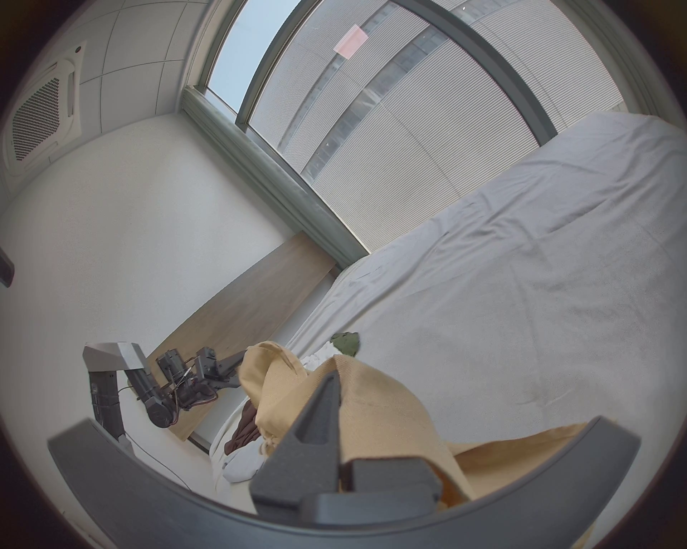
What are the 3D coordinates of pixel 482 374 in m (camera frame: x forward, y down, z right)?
(0.199, 0.137, 0.195)

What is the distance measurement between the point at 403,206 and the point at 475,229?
744mm

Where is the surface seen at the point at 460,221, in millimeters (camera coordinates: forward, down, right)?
(625, -205, 454)

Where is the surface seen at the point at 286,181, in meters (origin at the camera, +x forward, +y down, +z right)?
(1.249, -0.688, -0.416)

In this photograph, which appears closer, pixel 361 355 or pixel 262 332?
pixel 361 355

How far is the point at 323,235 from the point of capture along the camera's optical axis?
1386 mm

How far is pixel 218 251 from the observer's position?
107.4cm

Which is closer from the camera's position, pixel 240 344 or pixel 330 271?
pixel 240 344

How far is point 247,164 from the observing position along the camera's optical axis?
125.9 cm

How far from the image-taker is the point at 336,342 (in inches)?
20.87

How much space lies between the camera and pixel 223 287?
1.007 meters

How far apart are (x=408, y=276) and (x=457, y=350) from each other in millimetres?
365

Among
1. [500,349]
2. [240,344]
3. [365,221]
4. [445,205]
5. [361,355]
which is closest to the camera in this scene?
[500,349]

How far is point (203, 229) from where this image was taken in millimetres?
1059

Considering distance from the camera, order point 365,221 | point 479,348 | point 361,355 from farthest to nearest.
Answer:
point 365,221
point 361,355
point 479,348

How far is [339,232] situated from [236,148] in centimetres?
111.2

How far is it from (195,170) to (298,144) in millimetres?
886

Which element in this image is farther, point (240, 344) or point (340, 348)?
point (240, 344)

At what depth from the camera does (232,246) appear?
45.19 inches

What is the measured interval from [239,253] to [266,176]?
63.2 cm

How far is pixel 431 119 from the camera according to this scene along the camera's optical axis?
0.784 meters

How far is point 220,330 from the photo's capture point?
0.853 m

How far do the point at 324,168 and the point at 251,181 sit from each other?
2.119 ft
